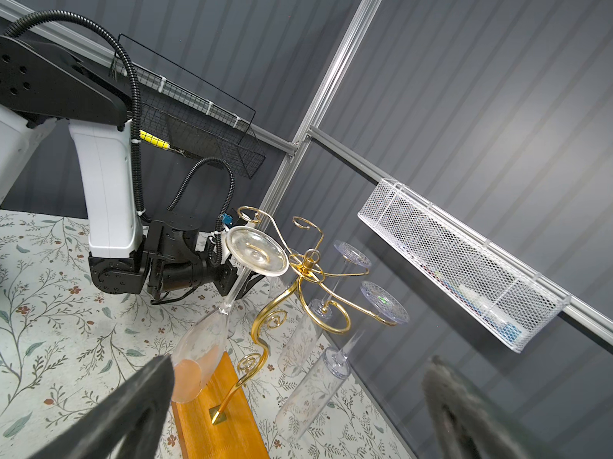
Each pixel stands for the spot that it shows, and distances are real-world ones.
line length the point at (331, 368) to the point at (50, 435): 37.0 cm.
the point at (50, 435) camera depth: 32.8 cm.
camera-to-point at (158, 344) distance: 49.8 cm.
